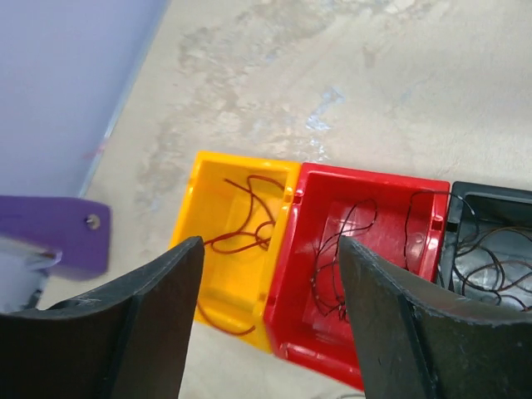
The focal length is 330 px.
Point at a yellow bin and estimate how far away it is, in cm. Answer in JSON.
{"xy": [217, 201], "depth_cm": 37.1}
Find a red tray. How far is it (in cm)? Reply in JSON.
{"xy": [312, 340], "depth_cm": 30.6}
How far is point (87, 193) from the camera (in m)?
0.532
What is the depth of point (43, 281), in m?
0.534
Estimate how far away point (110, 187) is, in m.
0.509
